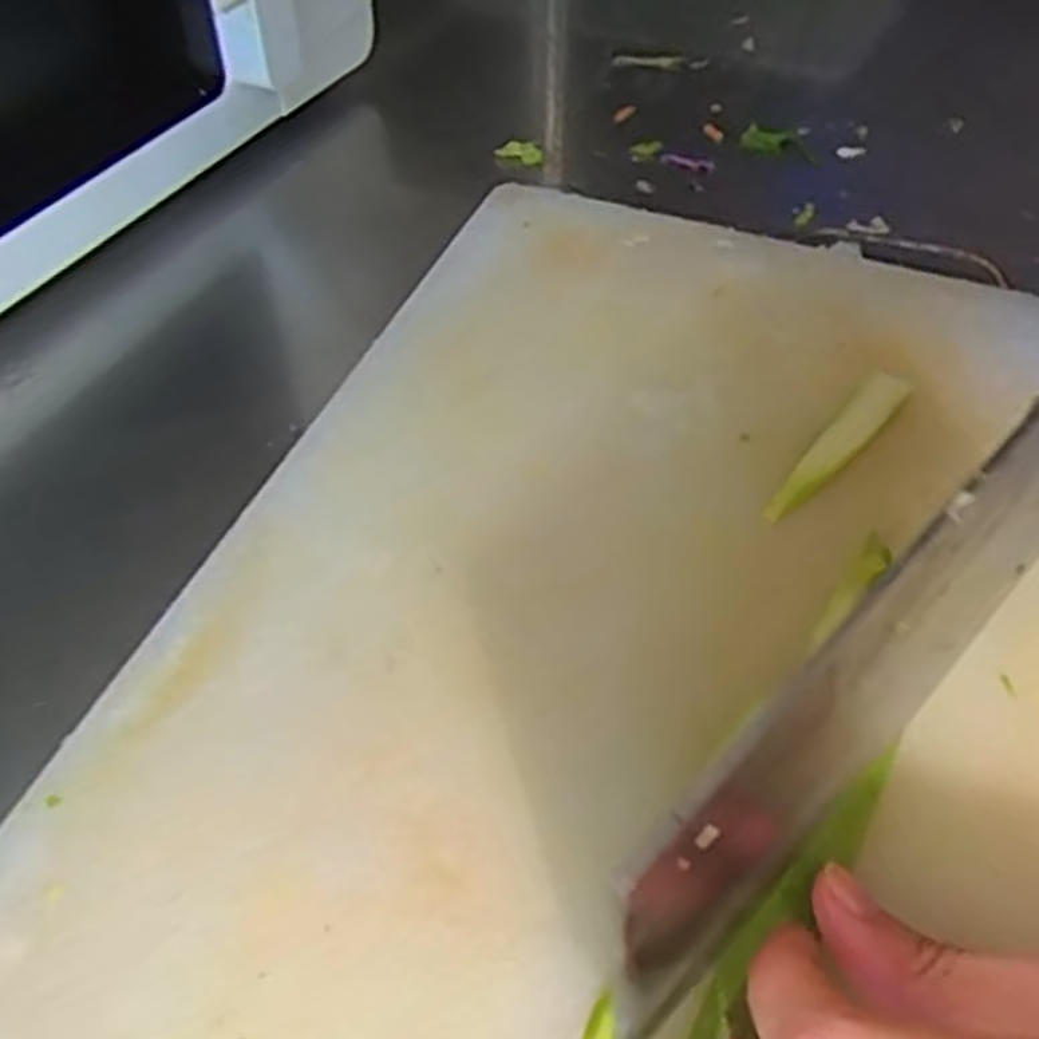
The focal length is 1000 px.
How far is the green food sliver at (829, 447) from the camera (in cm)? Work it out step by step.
Opposite edges: (897, 376), (768, 521)
Physical size ≈ 6.4 cm
Size in the image = sqrt((897 - 768)^2 + (521 - 376)^2) = 194 px
Distance from the camera = focal length * physical size / size in the image = 1000 * 6.4 / 194 = 33.0 cm
